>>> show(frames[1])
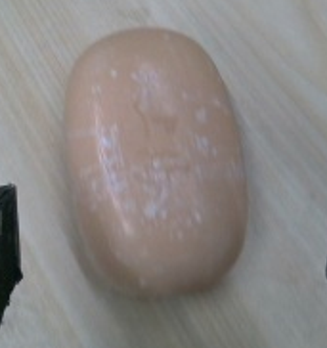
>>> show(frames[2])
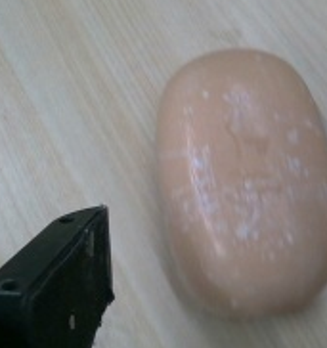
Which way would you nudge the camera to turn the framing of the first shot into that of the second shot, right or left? left
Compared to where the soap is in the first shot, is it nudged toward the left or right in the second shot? right
